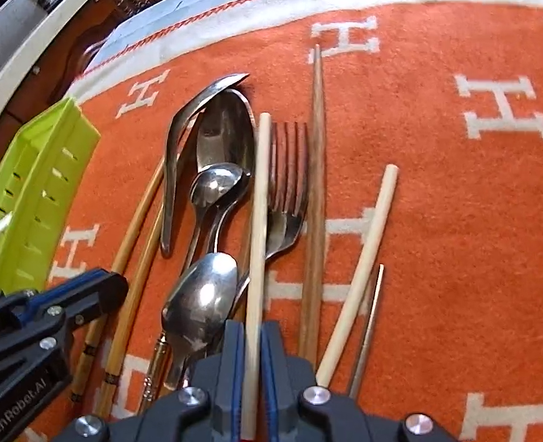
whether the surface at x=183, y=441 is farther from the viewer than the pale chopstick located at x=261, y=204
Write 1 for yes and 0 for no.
0
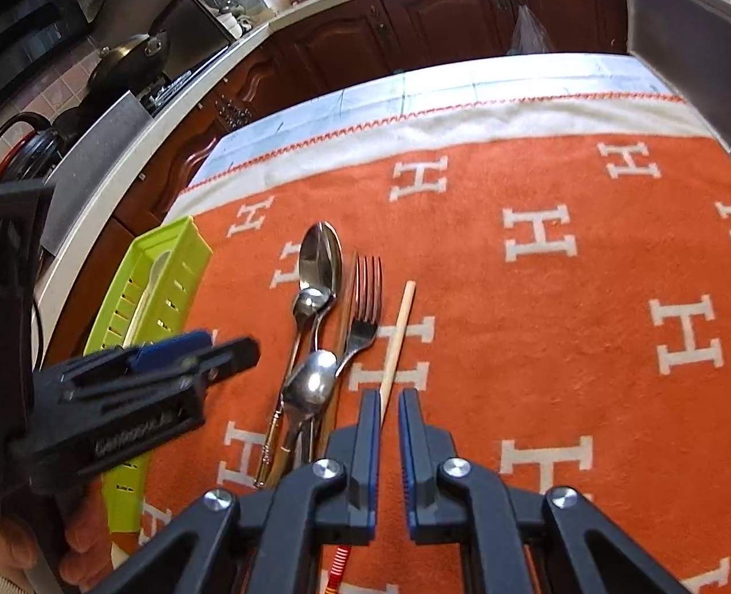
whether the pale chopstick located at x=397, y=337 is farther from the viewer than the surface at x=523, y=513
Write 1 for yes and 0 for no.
1
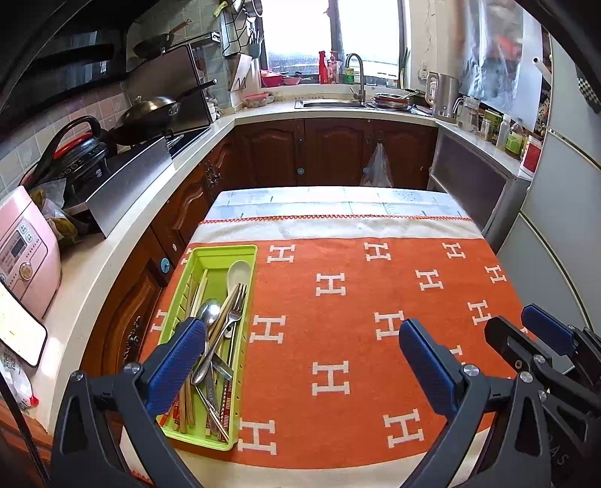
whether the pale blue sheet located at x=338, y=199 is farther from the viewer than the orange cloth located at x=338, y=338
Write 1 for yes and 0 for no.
1
